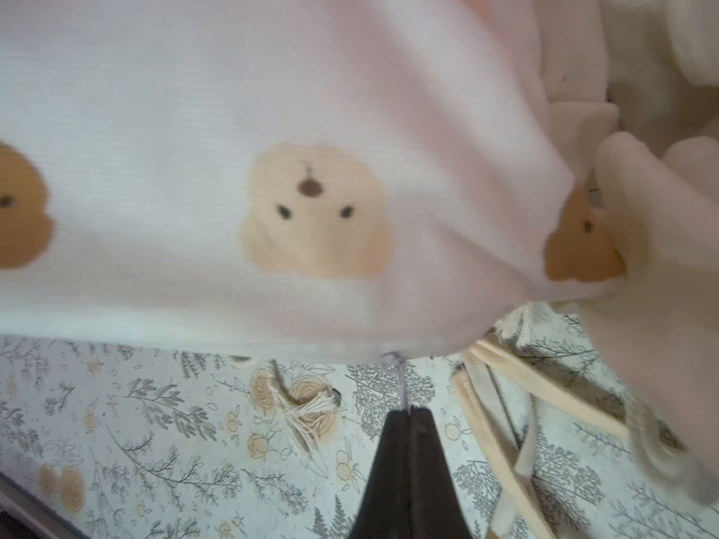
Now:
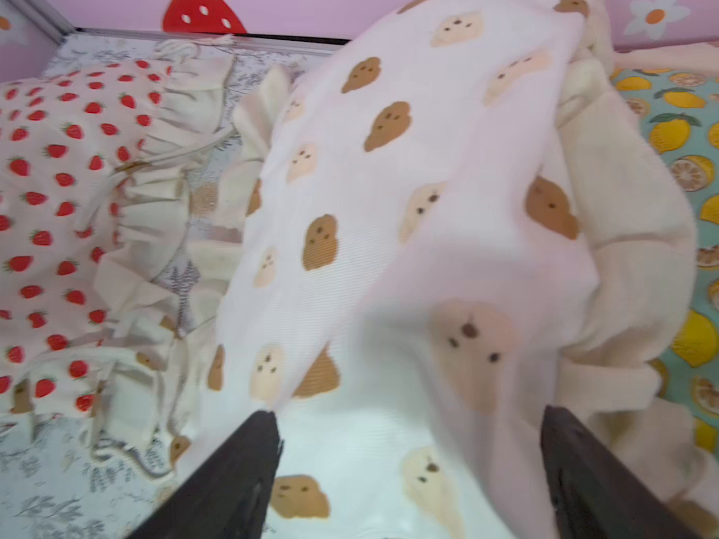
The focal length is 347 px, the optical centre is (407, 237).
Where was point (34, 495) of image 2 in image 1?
[137, 379]
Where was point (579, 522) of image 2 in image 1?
on the gripper
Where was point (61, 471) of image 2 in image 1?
[154, 355]
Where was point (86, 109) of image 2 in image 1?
out of view
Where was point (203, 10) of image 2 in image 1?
out of view
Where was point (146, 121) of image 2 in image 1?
out of view
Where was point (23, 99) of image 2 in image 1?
out of view
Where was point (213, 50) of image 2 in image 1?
out of view
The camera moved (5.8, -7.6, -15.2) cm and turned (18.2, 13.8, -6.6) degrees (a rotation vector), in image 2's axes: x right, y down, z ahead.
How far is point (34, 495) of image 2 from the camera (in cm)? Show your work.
Same point in image 1: (137, 379)
Lens distortion: small, but non-square pixels can throw off triangulation
Estimated depth ≈ 34.2 cm
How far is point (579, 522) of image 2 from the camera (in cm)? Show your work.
Same point in image 1: it moves with the camera, so can't triangulate
Estimated depth ≈ 8.0 cm
